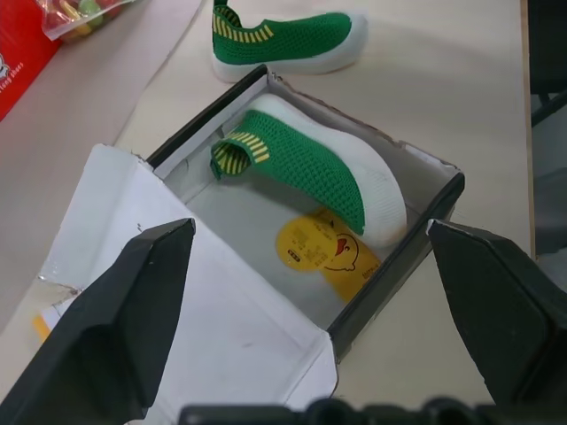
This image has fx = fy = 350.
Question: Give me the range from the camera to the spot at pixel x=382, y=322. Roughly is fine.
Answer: I'd estimate 23 cm.

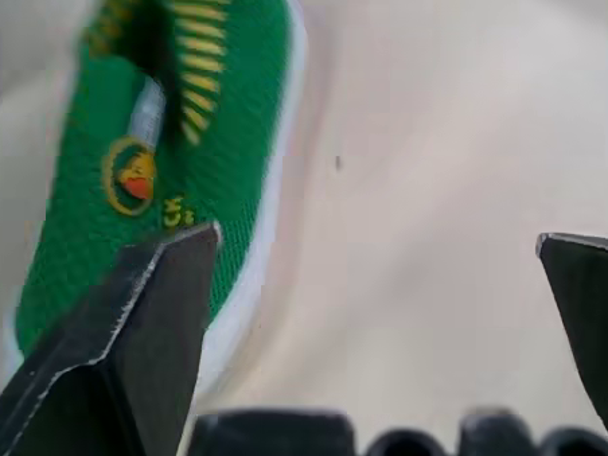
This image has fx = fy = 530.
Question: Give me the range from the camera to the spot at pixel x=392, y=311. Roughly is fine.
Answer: I'd estimate 17 cm.

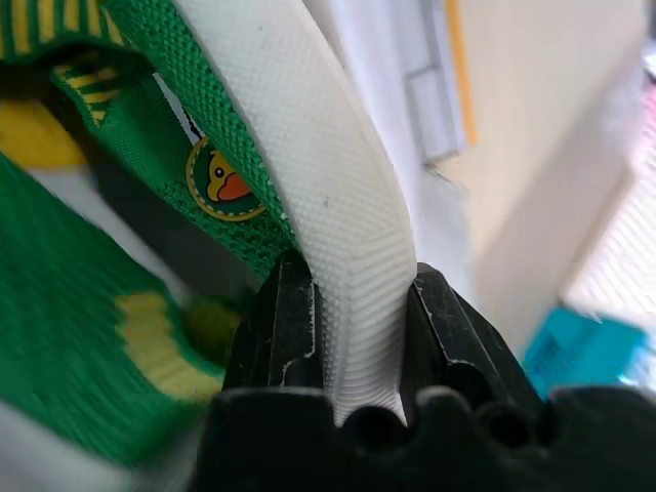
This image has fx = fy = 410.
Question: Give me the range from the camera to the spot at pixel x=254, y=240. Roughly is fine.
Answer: I'd estimate 10 cm.

